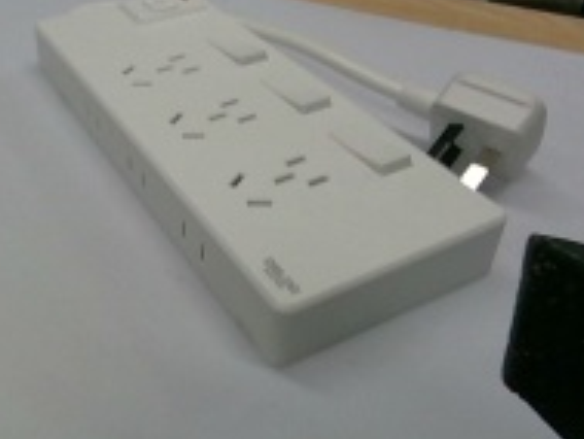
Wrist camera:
- the depth at the strip at (x=267, y=180), in inches? Digits only.
= 9.0
- Quick check: how far is the point at (x=431, y=372) from the plug at (x=483, y=119), in inches? Digits only.
= 4.0
- Let me know the depth of the point at (x=563, y=221). Answer in inches. Digits only.
= 10.5
